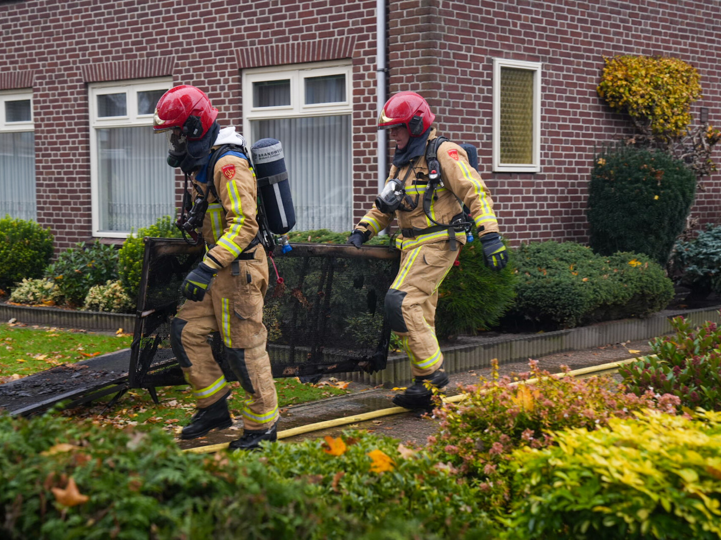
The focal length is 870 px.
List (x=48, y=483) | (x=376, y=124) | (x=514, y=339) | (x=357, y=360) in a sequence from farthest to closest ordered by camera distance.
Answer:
1. (x=376, y=124)
2. (x=514, y=339)
3. (x=357, y=360)
4. (x=48, y=483)

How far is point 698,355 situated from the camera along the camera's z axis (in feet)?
15.4

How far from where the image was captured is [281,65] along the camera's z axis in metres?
10.7

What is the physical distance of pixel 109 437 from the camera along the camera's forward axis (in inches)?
104

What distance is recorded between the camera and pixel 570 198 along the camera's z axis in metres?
11.1

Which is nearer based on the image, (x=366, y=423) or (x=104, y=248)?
(x=366, y=423)

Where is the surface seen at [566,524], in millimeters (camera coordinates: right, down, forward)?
(689, 849, 2890)

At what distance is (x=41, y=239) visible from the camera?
12.7 metres

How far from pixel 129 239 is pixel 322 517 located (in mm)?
8375

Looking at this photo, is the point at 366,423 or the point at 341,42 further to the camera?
the point at 341,42

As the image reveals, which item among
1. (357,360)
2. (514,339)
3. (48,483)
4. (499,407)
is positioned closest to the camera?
(48,483)

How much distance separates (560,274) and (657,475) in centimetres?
662

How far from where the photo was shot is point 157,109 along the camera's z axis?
5.24m

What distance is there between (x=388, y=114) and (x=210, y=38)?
559cm

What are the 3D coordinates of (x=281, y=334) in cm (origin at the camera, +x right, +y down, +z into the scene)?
(-57, 47, 627)

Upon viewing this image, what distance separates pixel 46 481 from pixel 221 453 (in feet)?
1.86

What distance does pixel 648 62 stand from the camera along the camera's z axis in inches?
451

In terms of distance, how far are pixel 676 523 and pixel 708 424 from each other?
1.03 metres

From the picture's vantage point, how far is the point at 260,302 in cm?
539

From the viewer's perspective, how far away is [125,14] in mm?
11962

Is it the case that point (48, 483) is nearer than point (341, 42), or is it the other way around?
point (48, 483)

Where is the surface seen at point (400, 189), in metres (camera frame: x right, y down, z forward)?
(0.29, -0.60, 6.38)

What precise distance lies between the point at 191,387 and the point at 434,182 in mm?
2241
